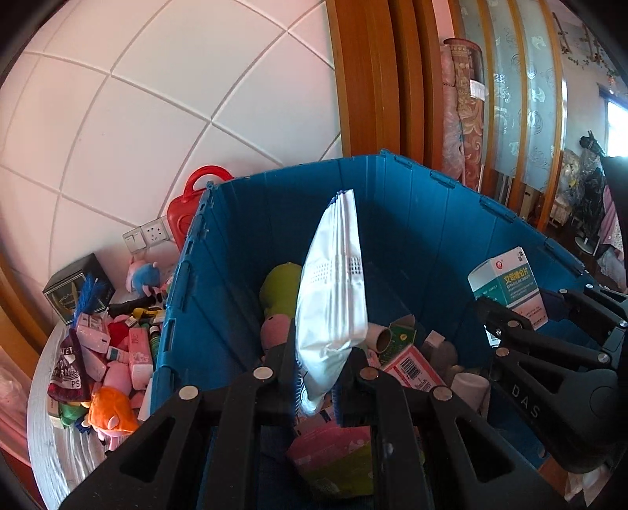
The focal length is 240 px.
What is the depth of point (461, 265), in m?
0.332
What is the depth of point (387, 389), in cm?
6.7
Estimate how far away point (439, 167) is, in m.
0.917
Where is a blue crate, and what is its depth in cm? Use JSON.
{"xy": [426, 229], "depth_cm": 40.5}
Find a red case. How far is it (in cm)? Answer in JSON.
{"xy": [181, 209], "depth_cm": 58.5}
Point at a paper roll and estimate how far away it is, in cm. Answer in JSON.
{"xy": [378, 339], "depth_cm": 37.4}
